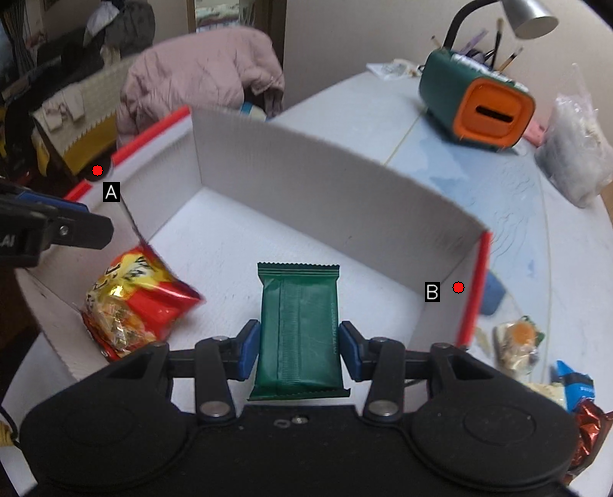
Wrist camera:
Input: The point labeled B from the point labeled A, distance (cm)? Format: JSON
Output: {"answer_cm": 179.8}
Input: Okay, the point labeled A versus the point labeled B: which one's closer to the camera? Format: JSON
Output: {"answer": "point labeled B"}
